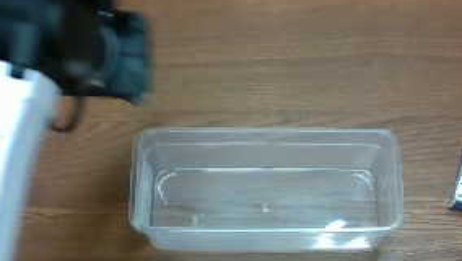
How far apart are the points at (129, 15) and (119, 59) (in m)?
0.036
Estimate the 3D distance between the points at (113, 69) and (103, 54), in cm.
3.7
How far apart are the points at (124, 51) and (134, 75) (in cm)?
2.1
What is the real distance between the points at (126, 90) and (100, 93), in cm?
2.5
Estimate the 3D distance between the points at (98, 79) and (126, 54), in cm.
3.3
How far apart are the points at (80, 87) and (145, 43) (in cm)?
6.5
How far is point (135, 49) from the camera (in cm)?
60.5
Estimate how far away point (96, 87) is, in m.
0.610
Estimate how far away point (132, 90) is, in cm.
60.8
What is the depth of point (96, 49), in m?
0.548
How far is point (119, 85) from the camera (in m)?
0.608
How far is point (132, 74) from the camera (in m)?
0.607
